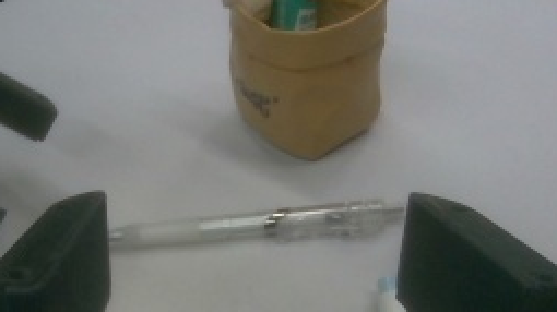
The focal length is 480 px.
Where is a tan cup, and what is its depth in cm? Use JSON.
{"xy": [302, 73], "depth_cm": 21.9}
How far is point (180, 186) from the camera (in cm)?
26.1
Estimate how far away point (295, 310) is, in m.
0.20
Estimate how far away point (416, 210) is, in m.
0.09
